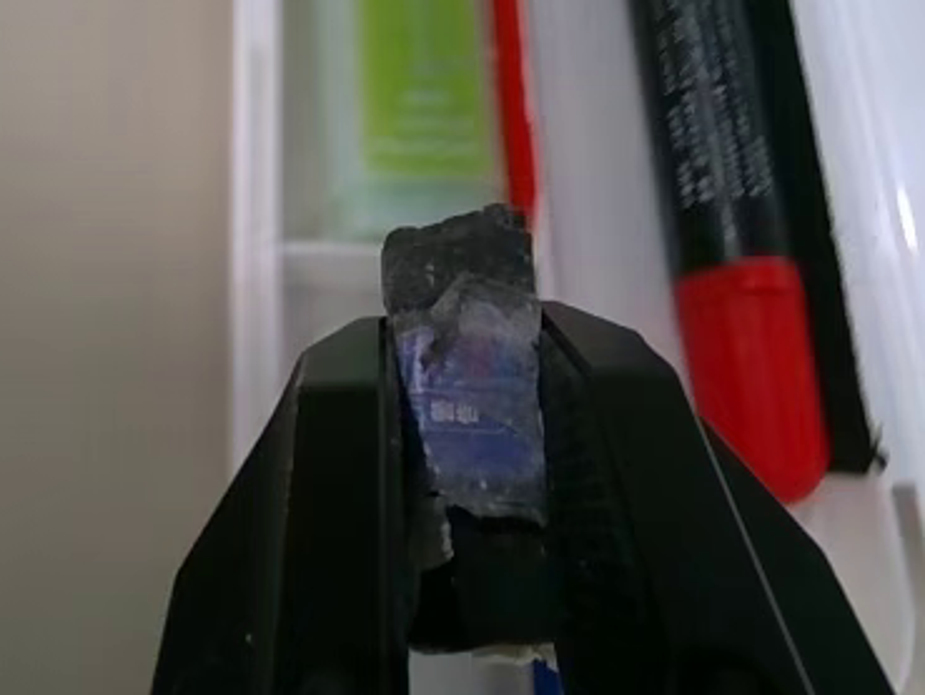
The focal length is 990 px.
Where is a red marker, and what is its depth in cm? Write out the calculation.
Position in the image: (740, 299)
Endpoints: (653, 130), (762, 112)
Size in the image = √((762 − 653)² + (130 − 112)²) = 110 px
True size ≈ 1.6 cm
Depth = focal length × true size / size in the image = 990 × 1.6 / 110 = 14.4 cm
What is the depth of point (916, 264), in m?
0.147
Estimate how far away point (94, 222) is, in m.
0.139
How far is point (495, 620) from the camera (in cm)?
7.9
